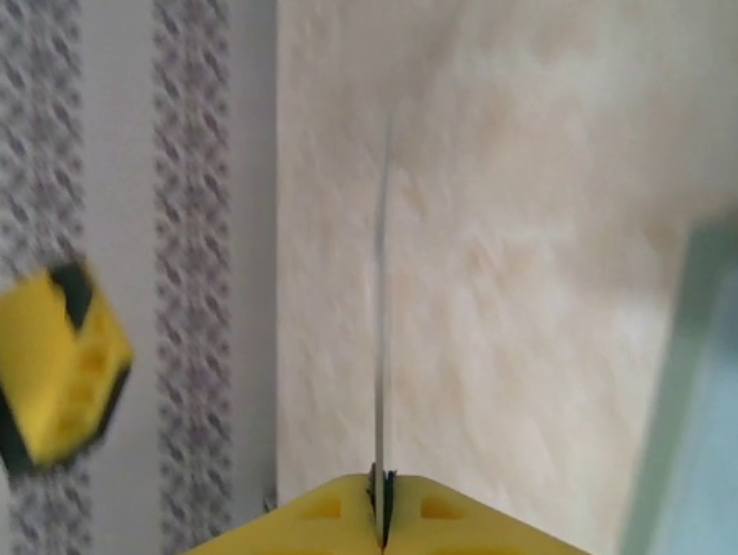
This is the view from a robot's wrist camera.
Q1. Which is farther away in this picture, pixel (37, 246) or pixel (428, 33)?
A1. pixel (37, 246)

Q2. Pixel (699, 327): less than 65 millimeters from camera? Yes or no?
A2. no

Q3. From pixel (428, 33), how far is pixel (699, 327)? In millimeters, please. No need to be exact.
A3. 188 millimeters

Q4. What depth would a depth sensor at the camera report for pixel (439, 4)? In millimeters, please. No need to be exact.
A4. 270 millimeters

